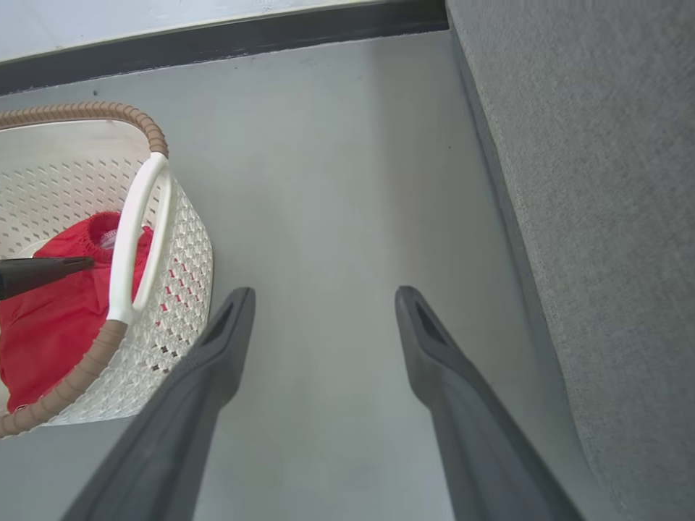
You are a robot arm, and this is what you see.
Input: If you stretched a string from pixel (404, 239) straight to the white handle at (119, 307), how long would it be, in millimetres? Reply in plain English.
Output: The vector from pixel (404, 239) to the white handle at (119, 307) has a length of 253 mm.
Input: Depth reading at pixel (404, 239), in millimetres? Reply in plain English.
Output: Pixel (404, 239) has a depth from the camera of 356 mm.
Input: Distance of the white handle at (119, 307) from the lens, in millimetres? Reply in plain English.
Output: The white handle at (119, 307) appears at a camera distance of 178 mm.
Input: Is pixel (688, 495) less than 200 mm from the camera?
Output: Yep
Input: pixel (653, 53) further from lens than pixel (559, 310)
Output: Nope
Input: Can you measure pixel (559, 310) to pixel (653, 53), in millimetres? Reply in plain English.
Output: Pixel (559, 310) and pixel (653, 53) sit about 111 mm from each other.
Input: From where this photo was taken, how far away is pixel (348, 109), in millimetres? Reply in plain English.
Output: In this image, the depth of pixel (348, 109) is roughly 444 mm.
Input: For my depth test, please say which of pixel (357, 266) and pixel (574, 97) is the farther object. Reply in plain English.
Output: As for pixel (357, 266) and pixel (574, 97), the farther away is pixel (357, 266).
